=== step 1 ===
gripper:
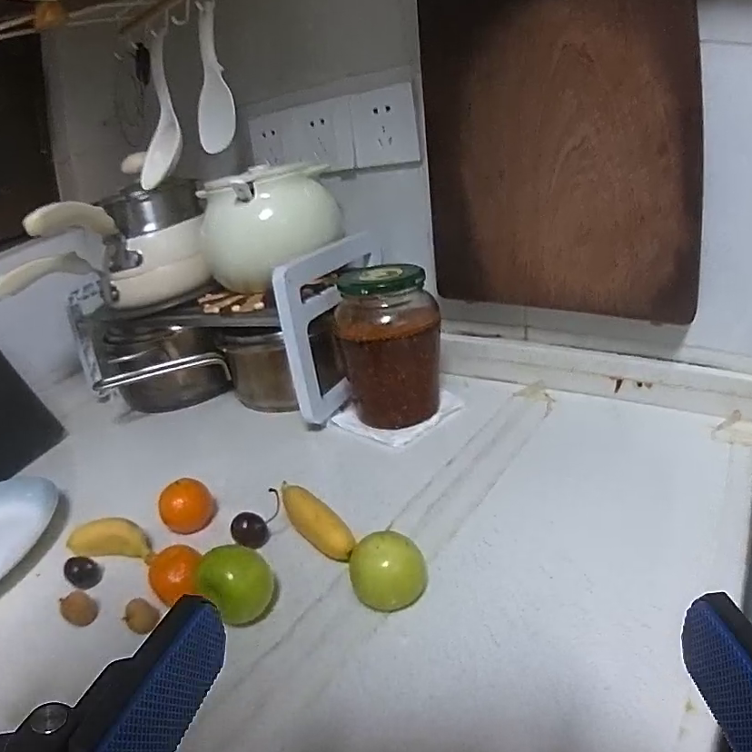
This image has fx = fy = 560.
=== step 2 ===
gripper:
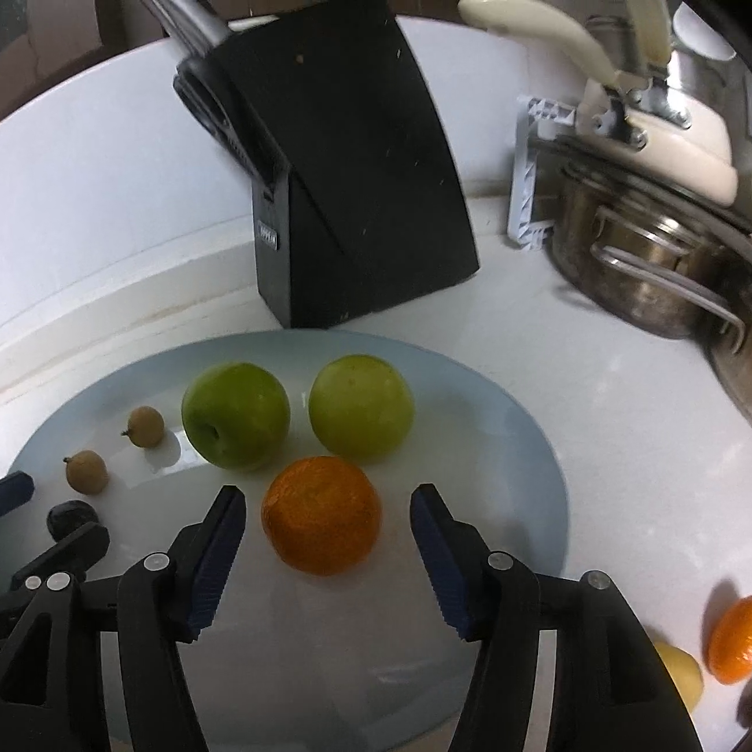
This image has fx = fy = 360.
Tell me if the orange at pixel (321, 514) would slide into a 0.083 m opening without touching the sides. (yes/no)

yes

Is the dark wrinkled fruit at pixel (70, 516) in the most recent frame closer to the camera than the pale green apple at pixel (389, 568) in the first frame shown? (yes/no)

yes

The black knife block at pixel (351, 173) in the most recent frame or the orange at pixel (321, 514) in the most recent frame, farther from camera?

the black knife block

